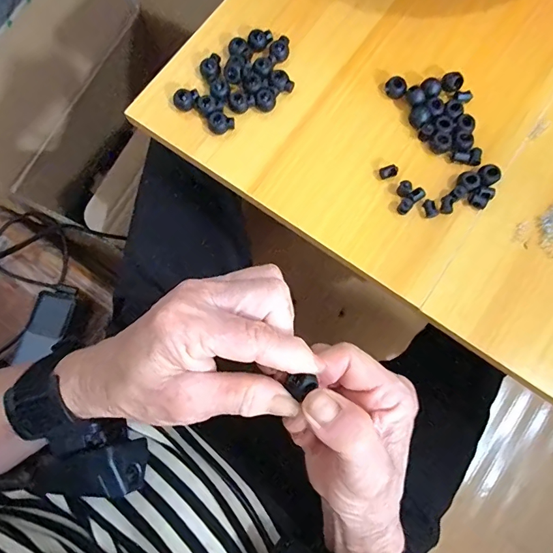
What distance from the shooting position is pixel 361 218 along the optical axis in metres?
0.334

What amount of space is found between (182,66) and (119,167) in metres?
0.269

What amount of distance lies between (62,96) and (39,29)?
0.362ft

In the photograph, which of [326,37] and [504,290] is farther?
[326,37]

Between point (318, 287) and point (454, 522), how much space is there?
26.39 inches

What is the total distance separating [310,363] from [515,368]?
18.8cm

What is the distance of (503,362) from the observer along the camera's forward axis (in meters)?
0.311

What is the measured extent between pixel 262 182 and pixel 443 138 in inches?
6.03

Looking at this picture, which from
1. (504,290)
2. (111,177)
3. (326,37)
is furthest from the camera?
(111,177)

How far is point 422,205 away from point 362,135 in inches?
3.10

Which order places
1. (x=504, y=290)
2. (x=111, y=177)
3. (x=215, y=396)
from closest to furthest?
(x=215, y=396) → (x=504, y=290) → (x=111, y=177)

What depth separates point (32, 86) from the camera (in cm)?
61.5

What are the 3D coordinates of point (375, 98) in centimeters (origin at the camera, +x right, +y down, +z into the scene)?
(8.6, -15.5, 36.0)

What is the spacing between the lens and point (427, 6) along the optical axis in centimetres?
38.1

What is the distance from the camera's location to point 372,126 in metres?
0.355

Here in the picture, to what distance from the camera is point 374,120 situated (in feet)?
1.168

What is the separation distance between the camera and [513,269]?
1.072 ft

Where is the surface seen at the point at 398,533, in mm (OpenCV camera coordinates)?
(73, 153, 246)

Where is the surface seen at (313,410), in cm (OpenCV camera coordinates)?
(1.8, 6.5, 20.2)

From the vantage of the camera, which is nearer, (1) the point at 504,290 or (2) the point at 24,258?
(1) the point at 504,290

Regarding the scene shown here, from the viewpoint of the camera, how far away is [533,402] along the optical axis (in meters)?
0.780

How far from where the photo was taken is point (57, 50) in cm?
61.9

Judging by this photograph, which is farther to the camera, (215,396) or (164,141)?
(164,141)
